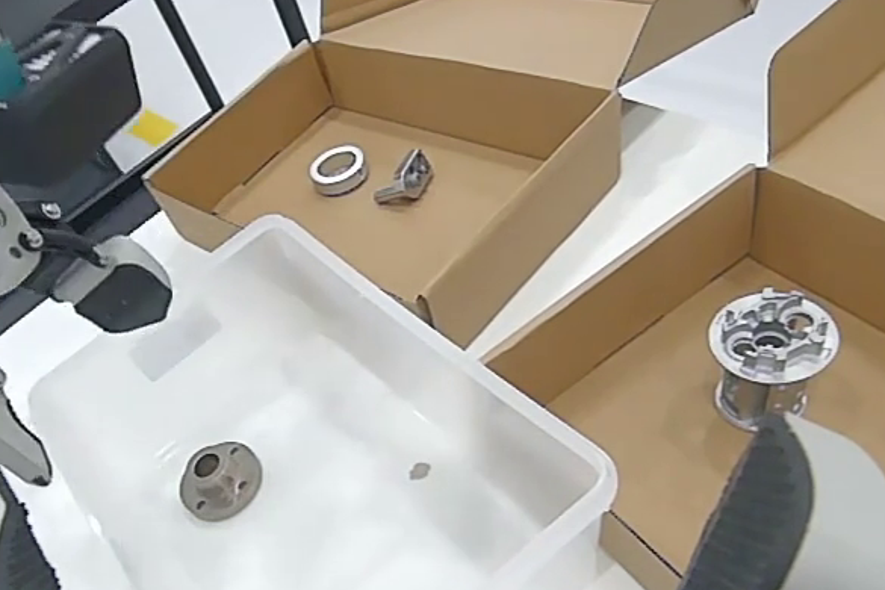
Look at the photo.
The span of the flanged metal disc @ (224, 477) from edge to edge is 5.0 centimetres.
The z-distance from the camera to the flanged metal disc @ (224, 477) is 44.7 centimetres.
